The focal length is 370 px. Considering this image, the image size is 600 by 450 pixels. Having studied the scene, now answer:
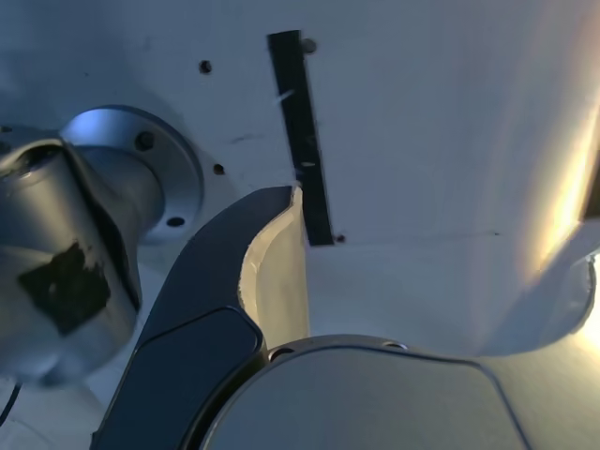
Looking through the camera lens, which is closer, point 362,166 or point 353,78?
point 353,78

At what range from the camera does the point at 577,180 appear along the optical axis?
9.44 inches

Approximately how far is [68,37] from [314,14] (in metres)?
0.151

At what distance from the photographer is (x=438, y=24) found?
20.0 cm

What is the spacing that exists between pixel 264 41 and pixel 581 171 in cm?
21.8

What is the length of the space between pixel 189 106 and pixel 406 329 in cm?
25.6

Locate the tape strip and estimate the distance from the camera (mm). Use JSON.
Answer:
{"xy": [302, 141], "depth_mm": 243}

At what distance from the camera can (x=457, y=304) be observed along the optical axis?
1.004 ft

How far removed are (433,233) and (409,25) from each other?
142 mm

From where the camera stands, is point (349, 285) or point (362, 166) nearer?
point (362, 166)

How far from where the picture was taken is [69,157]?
17.1cm

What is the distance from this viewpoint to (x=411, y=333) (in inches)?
12.97

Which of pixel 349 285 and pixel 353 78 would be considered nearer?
pixel 353 78

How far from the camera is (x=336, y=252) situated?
289 mm

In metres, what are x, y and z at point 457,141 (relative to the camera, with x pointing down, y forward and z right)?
(-0.054, 0.233, 0.103)

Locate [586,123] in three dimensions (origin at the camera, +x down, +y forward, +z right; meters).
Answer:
(-0.062, 0.220, 0.176)

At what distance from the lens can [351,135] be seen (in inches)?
9.37

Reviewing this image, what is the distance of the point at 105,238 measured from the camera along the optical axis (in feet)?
0.623
